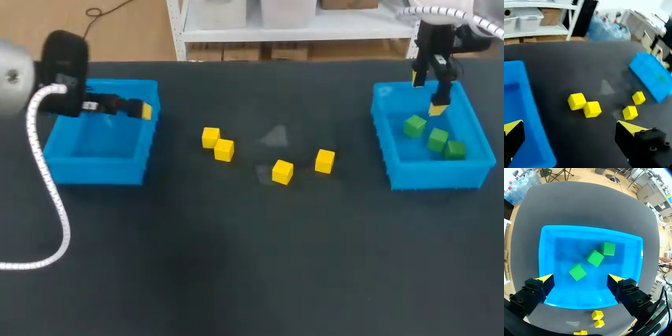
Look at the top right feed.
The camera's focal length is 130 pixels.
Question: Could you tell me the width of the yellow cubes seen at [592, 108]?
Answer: That'd be about 4.4 centimeters.

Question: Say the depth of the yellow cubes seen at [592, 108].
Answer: The depth is 30.0 centimeters.

